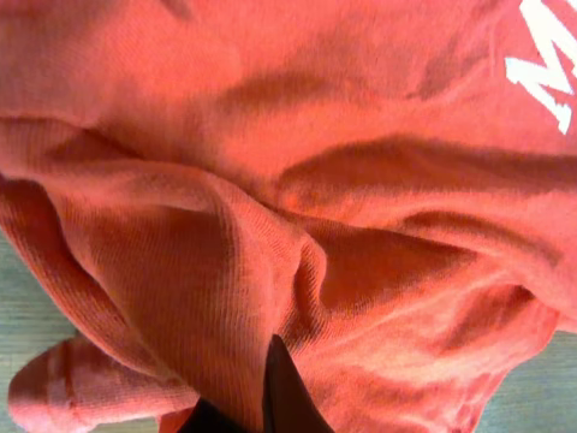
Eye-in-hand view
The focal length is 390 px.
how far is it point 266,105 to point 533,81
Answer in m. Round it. about 0.09 m
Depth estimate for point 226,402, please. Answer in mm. about 62 mm
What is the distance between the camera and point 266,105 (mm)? about 112 mm
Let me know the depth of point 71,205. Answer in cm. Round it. about 10 cm
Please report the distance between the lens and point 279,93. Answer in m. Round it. about 0.11 m
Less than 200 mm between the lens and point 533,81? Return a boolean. true
